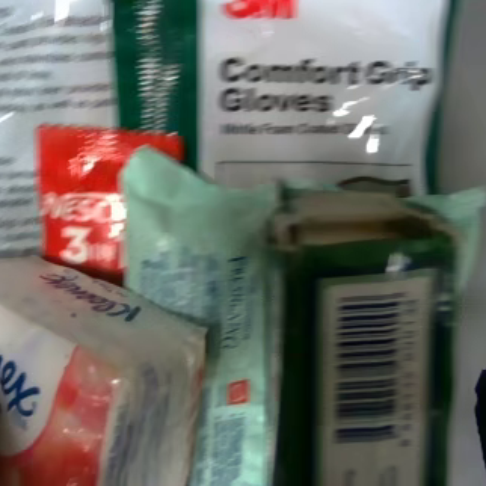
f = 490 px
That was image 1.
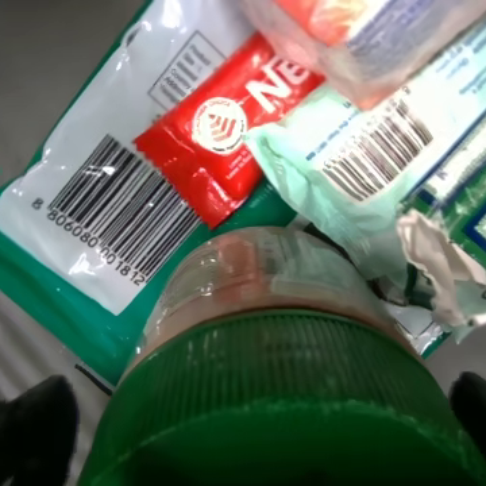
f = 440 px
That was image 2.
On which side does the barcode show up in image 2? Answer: left
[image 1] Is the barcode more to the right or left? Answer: right
